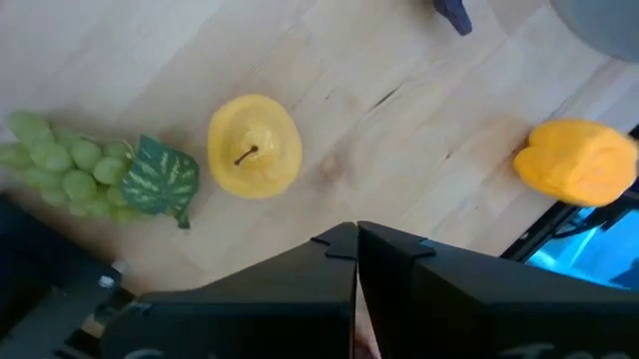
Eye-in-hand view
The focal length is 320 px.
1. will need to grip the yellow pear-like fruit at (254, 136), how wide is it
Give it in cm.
6.9 cm or so.
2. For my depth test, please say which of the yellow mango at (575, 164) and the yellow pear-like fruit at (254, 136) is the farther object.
The yellow mango, by depth.
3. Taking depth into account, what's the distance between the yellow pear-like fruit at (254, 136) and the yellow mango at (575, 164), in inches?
10.6 in or so.
